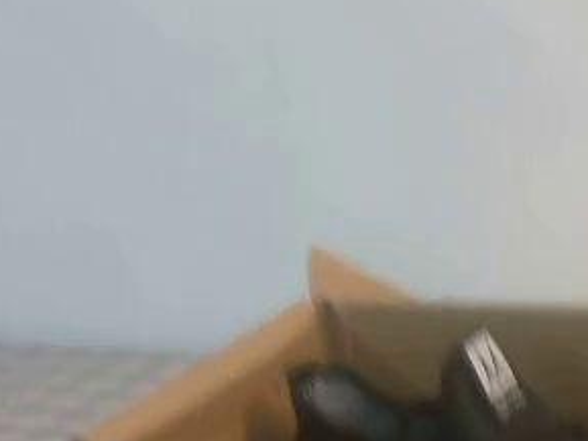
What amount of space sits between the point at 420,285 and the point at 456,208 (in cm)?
6.9

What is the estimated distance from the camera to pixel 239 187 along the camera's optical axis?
956 mm

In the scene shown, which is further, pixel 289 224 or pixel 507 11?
pixel 289 224

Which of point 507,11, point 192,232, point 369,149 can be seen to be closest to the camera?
point 507,11

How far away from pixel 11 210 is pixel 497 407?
1.943 feet

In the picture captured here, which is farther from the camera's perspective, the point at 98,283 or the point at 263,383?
the point at 98,283

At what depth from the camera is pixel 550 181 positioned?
84.5cm

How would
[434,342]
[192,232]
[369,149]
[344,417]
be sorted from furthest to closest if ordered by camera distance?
[192,232]
[369,149]
[434,342]
[344,417]

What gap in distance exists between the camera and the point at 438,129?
34.21 inches

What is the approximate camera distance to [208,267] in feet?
3.25

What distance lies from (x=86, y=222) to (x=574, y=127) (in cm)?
41.9

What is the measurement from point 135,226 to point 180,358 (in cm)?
11.6

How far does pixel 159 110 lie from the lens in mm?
963

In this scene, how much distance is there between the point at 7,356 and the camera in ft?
3.43

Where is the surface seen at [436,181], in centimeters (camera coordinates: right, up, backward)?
(10.2, 2.8, -88.3)

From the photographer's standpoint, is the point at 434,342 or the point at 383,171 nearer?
the point at 434,342

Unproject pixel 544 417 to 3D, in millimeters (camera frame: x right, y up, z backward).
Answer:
(122, -96, -590)

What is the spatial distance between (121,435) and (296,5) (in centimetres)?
43.2

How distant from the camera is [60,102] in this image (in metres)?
1.00

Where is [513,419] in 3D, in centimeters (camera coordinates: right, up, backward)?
(10.5, -9.5, -58.0)

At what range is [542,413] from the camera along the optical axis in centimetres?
59.3

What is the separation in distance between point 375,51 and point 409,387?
28.6cm

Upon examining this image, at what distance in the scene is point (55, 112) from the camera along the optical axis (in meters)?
1.00
